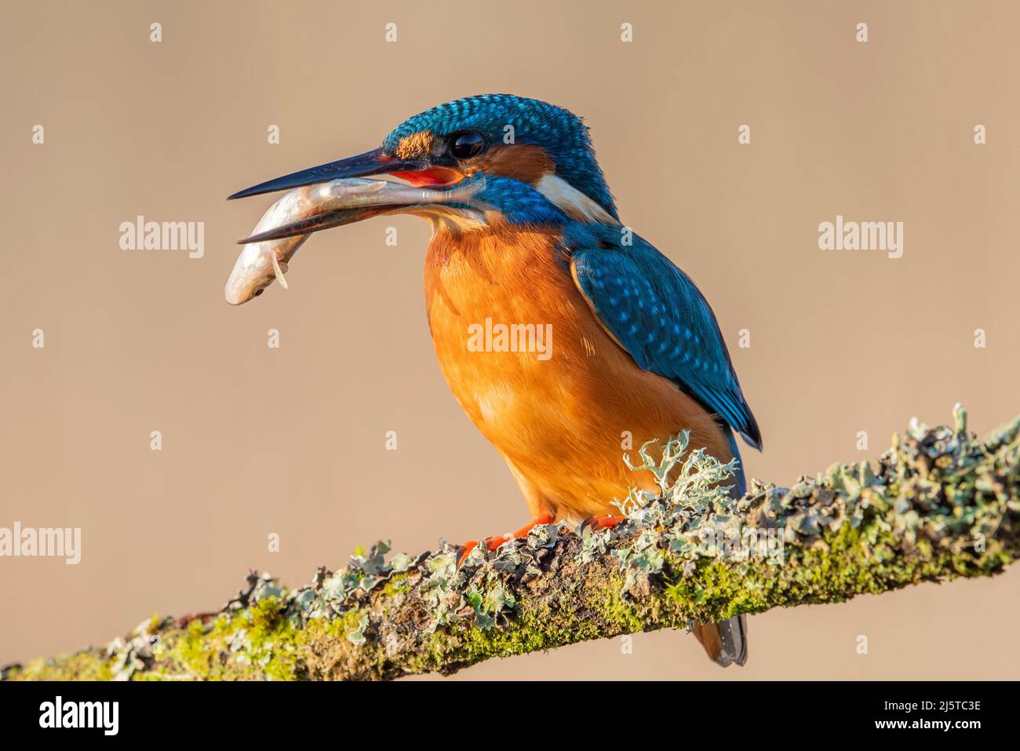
**Question:** Give the depth of the kingfisher at column 562, row 289 relative to the camera. Answer in centimeters.
**Answer:** 28

**Question:** Give the depth of the surface at column 533, row 642 relative to the camera. Answer in centimeters.
**Answer:** 23

**Question:** Give the depth of the surface at column 966, row 512 relative to the camera. Answer in centimeters.
**Answer:** 19

**Question:** Give the depth of the surface at column 187, row 639 relative to the camera. Answer in centimeters.
**Answer:** 24

**Question:** Give the depth of the surface at column 634, row 541 relative to the camera. Answer in centimeters.
**Answer:** 22

**Question:** Using depth, how far is the kingfisher at column 562, row 289 from the surface at column 187, row 639, in centimeters?
**Answer:** 10

